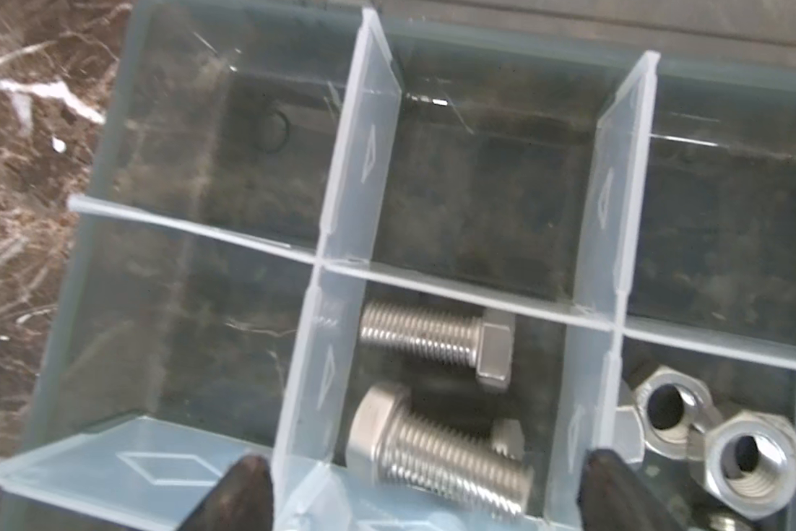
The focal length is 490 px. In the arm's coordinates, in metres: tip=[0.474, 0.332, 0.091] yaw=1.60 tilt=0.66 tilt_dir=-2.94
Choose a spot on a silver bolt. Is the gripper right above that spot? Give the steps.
Silver bolt: at (401, 448)
Where the gripper would land: (455, 404)
Error right in the picture ≈ -0.015 m
Error up in the picture ≈ -0.010 m
Picture right, in the arm's axes = (cos(yaw), sin(yaw)) = (cos(1.60), sin(1.60)) = (-0.029, 1.000)
Picture up, in the arm's axes = (-sin(yaw), cos(yaw)) = (-1.000, -0.029)
Move = error right × picture right + error up × picture up = -0.015 × (-0.029, 1.000) + (-0.010) × (-1.000, -0.029) = (0.010, -0.015) m
Target = tip + move = (0.474, 0.332) + (0.010, -0.015) = (0.484, 0.317) m
Length of the move = √(0.010² + (-0.015)²) = 0.018 m
Lined up (within 0.02 m)? 0.018 < 0.02, so yes
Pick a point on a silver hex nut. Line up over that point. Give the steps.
Silver hex nut: at (748, 454)
Where the gripper would land: (455, 404)
Error right in the picture ≈ 0.084 m
Error up in the picture ≈ -0.006 m
Picture right, in the arm's axes = (cos(yaw), sin(yaw)) = (cos(1.60), sin(1.60)) = (-0.029, 1.000)
Picture up, in the arm's axes = (-sin(yaw), cos(yaw)) = (-1.000, -0.029)
Move = error right × picture right + error up × picture up = 0.084 × (-0.029, 1.000) + (-0.006) × (-1.000, -0.029) = (0.004, 0.084) m
Target = tip + move = (0.474, 0.332) + (0.004, 0.084) = (0.478, 0.416) m
Length of the move = √(0.004² + 0.084²) = 0.084 m
Lined up before moving (within 0.02 m)? 0.084 ≥ 0.02, so no
